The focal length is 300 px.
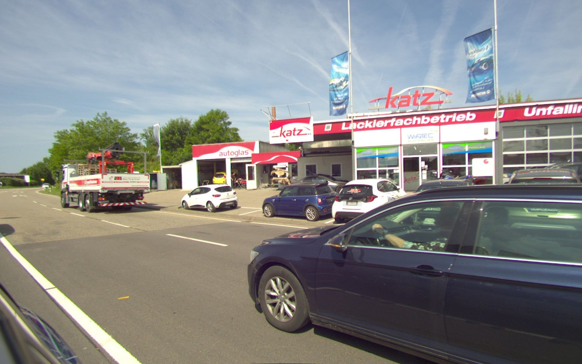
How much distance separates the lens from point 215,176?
3410 cm

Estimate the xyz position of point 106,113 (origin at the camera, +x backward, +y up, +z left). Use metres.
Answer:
(-49.51, 10.69, 29.41)

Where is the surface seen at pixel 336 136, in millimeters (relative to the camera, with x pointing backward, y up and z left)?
(-23282, 3336, -3824)

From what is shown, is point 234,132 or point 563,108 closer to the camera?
point 563,108

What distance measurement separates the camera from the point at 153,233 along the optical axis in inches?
382

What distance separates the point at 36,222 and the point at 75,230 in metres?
4.28

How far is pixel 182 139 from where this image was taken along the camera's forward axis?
151 feet

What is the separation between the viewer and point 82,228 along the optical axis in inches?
433

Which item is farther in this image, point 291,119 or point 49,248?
point 291,119

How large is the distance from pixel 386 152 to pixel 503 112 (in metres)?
6.19

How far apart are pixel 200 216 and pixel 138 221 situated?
283 centimetres

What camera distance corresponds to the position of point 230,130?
1753 inches

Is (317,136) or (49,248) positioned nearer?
(49,248)

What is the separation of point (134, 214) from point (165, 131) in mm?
31307

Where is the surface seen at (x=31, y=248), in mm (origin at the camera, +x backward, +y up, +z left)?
(-7266, -1575, 6131)

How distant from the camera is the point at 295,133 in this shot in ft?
64.7

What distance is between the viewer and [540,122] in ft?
51.4

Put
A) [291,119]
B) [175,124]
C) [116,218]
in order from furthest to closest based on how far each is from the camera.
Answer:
[175,124] > [291,119] > [116,218]

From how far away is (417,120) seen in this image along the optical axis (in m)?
17.4

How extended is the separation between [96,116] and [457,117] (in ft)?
170

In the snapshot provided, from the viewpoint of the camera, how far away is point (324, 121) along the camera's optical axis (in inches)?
746

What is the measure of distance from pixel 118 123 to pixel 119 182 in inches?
1569

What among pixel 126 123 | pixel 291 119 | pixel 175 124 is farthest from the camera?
pixel 126 123
